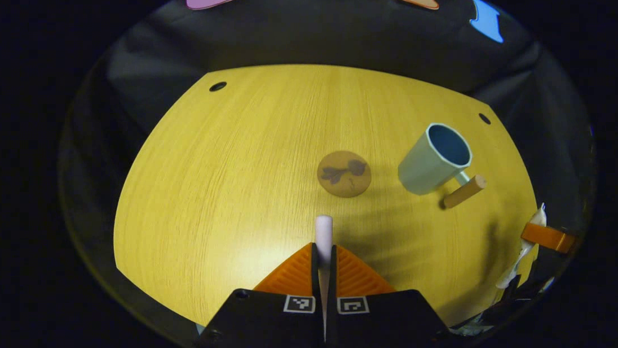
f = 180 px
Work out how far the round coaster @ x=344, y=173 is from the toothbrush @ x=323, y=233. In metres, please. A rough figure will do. 0.16
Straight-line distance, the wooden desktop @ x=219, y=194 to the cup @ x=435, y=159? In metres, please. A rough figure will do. 0.31
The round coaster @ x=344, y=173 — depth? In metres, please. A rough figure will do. 0.28
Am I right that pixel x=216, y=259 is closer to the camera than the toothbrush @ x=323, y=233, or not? No
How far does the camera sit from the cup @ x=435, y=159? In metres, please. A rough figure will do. 0.18
